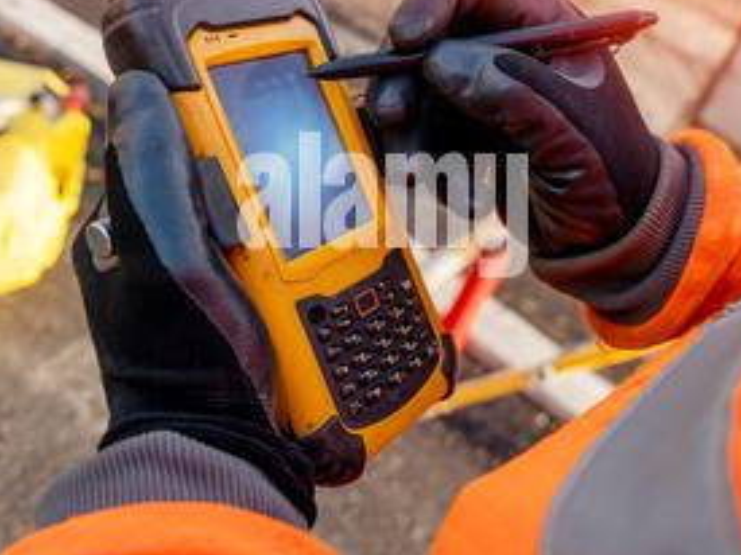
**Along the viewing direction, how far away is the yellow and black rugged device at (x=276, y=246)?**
514 mm

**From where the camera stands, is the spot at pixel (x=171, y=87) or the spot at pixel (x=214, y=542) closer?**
The spot at pixel (x=214, y=542)

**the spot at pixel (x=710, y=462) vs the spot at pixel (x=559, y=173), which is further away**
The spot at pixel (x=559, y=173)

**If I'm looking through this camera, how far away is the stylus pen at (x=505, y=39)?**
527 mm

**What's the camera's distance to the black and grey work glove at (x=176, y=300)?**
482 mm

